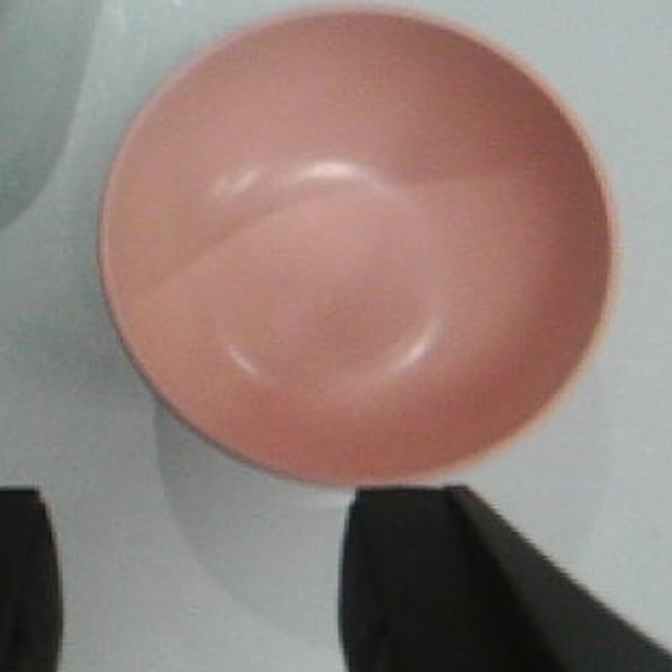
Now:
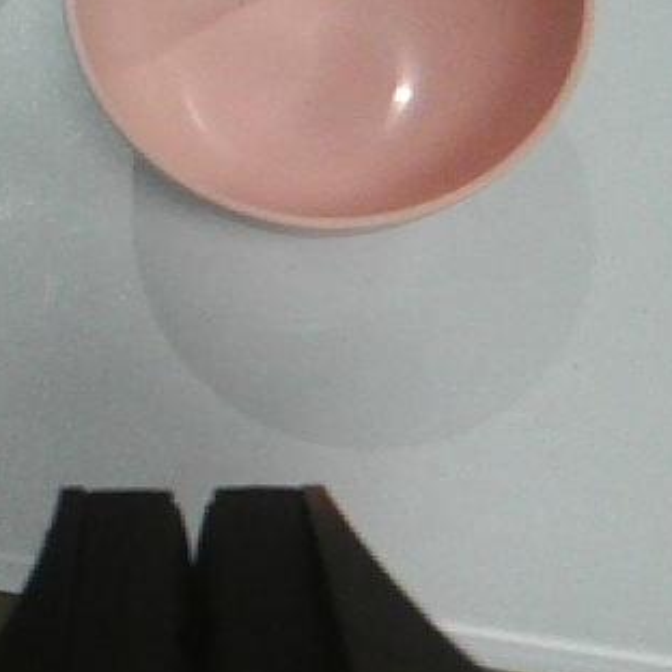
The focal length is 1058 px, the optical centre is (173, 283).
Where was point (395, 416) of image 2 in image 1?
hidden
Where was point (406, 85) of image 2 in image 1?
[430, 307]
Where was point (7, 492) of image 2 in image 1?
out of view
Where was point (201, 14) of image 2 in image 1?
[231, 231]
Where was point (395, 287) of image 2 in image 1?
hidden
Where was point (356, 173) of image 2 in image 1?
[378, 396]
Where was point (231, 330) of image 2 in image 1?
[249, 543]
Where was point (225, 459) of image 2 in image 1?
out of view
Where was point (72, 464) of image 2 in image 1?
out of view
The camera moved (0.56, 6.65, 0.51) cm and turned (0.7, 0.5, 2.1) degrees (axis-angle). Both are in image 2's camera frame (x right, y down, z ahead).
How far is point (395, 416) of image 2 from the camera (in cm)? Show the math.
Same point in image 1: hidden, so can't triangulate
Depth ≈ 30.4 cm
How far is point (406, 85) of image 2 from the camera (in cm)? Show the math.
Same point in image 1: (430, 307)
Lens distortion: small
Corrected for the turn = (430, 307) rotated by (-0.7, -0.5, -2.1) degrees = (421, 311)
Shift in y = 311 − 85 = 226 px
Pixels from centre = 311 − 283 = 28 px
Depth = (focal length × move down − pixels from centre × move ahead) / shift = (1058 × 6.65 − 28 × 0.51) / 226 = (7035.7 − 14.28) / 226 = 7021.42 / 226 = 31.1 cm
